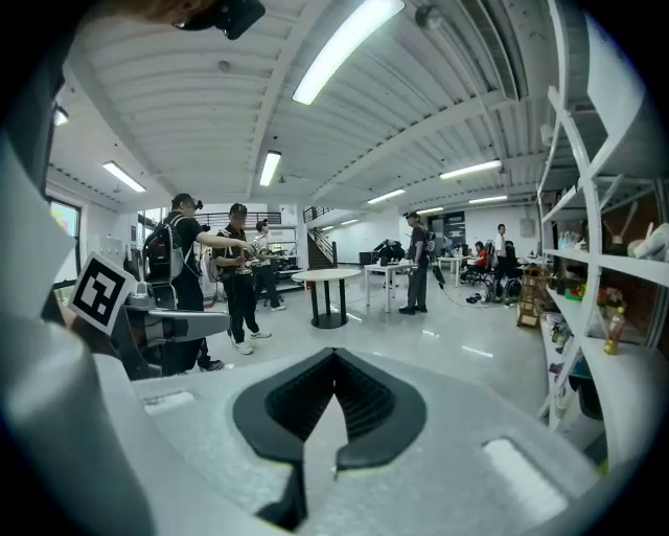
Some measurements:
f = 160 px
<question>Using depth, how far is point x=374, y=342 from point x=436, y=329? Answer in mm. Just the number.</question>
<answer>878</answer>
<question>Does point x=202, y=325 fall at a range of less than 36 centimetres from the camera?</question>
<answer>yes</answer>
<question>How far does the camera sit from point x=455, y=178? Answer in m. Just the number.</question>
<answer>3.203</answer>
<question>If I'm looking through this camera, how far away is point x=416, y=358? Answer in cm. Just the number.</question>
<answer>131.7</answer>
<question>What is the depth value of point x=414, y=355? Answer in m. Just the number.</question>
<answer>1.370</answer>
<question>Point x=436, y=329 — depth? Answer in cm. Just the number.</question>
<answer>179.4</answer>
